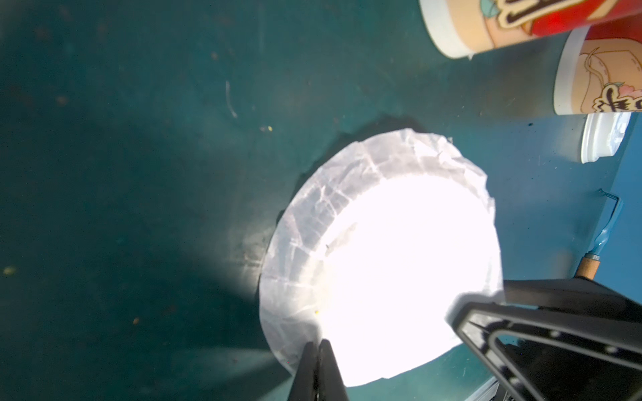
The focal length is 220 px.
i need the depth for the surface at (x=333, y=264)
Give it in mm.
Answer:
84
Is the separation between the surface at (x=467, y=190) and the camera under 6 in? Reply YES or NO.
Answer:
YES
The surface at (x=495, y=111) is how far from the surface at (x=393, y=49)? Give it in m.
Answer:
0.091
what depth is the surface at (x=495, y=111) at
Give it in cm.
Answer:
13.1
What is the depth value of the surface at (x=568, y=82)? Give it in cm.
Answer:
16.3
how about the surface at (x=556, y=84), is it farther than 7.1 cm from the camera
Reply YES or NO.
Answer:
YES
